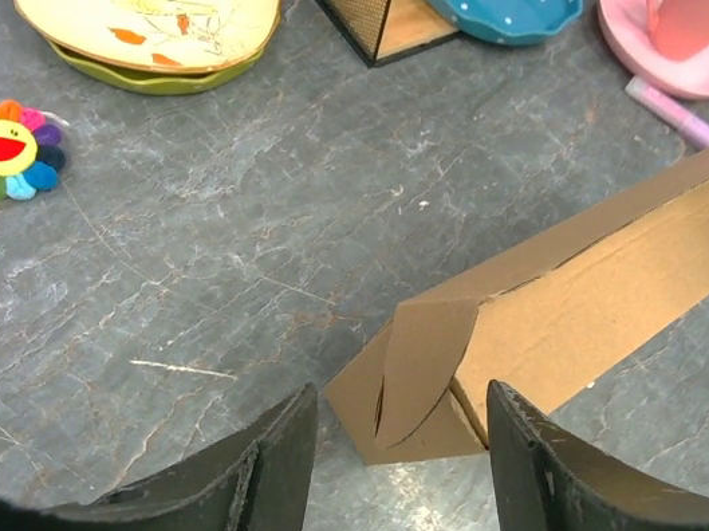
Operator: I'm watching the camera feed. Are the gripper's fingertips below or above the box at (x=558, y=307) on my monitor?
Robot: Below.
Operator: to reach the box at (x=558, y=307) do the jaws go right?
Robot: Yes
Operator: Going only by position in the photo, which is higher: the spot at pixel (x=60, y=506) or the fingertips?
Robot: The fingertips.
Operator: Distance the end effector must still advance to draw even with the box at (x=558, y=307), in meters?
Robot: 0.06 m forward.
